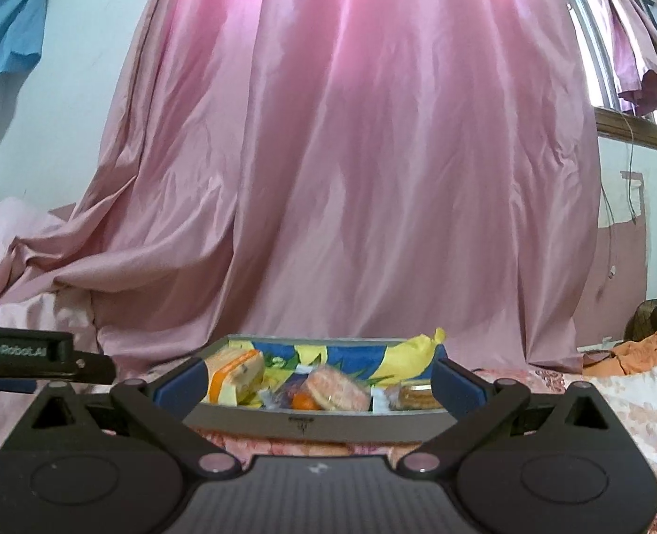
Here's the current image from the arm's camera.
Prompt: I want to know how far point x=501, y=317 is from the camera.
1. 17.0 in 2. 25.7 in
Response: 2. 25.7 in

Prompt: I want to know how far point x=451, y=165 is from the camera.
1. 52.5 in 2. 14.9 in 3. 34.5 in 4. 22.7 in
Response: 4. 22.7 in

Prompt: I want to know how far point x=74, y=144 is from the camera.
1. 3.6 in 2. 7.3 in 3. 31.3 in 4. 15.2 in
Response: 3. 31.3 in

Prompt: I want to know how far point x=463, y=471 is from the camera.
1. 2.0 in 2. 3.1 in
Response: 1. 2.0 in

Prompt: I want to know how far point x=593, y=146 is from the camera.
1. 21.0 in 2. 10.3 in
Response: 1. 21.0 in

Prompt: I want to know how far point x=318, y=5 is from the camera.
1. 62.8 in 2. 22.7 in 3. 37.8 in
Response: 2. 22.7 in

